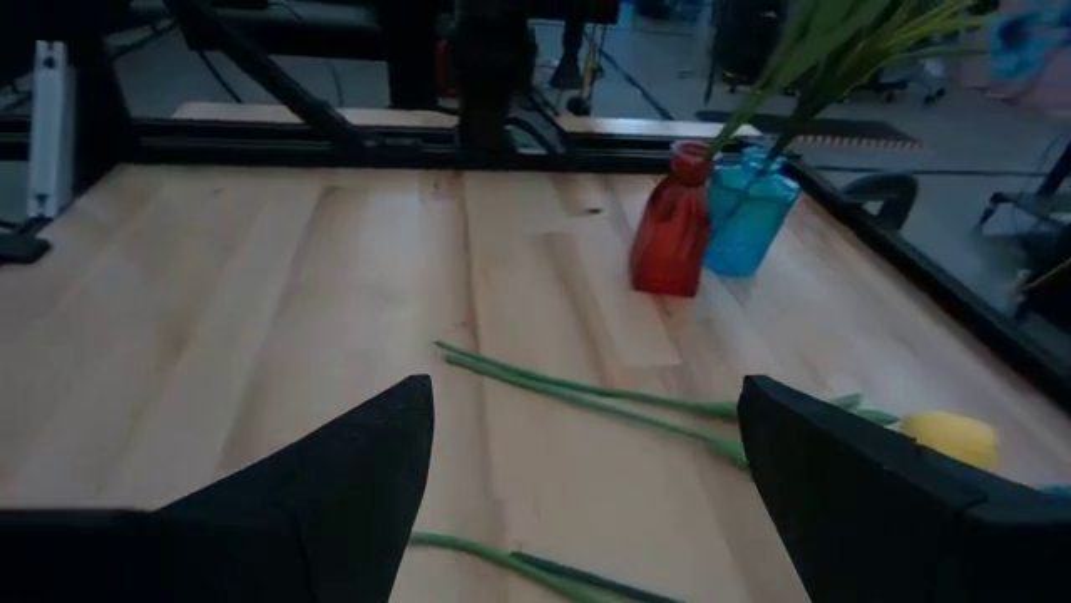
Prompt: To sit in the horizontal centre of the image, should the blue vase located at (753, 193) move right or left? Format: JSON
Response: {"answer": "left"}

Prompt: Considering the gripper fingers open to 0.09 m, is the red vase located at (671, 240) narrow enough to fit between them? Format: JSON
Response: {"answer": true}

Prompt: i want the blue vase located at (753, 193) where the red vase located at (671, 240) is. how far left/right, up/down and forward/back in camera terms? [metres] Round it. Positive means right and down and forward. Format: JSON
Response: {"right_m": -0.06, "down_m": 0.04, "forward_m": -0.01}

